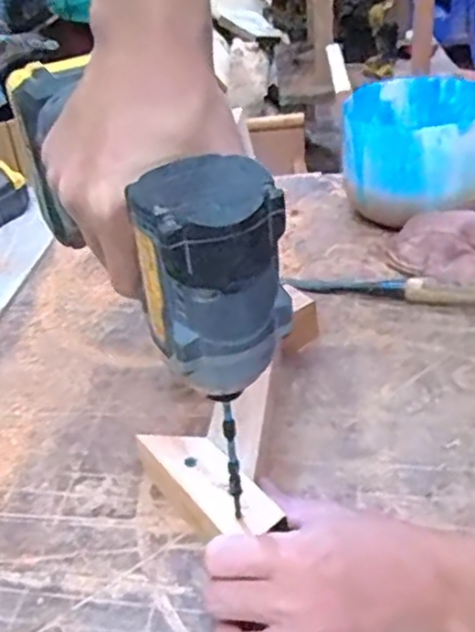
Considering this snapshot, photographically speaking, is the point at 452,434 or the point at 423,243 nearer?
the point at 452,434

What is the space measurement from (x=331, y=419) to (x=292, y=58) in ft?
7.940

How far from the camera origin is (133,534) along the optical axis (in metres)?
0.460

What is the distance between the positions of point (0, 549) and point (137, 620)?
0.111 metres

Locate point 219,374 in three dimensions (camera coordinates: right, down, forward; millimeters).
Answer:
(-8, 25, 298)

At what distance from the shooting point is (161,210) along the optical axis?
0.851ft

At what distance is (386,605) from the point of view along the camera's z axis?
0.354m

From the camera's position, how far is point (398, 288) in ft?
2.090

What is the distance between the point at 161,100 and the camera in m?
0.300

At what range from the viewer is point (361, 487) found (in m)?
0.472

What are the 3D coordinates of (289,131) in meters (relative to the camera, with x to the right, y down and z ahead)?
(0.160, -0.575, 2.109)

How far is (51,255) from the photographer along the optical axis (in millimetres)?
761

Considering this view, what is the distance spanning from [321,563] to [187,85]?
247mm

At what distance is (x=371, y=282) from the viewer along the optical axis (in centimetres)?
65.9

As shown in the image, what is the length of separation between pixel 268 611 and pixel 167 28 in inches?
11.52

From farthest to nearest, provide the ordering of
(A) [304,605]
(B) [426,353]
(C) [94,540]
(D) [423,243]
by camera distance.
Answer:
1. (D) [423,243]
2. (B) [426,353]
3. (C) [94,540]
4. (A) [304,605]

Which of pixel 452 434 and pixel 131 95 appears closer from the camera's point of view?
pixel 131 95

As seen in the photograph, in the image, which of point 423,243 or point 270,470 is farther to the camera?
point 423,243

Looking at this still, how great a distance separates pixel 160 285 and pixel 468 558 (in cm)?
21.4

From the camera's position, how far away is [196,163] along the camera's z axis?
11.40 inches

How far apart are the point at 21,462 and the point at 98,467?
0.201 feet

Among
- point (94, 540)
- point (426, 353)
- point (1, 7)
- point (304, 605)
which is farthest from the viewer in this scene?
point (1, 7)

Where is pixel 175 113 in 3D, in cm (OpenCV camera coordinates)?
(-2.8, -9.1, 30.3)
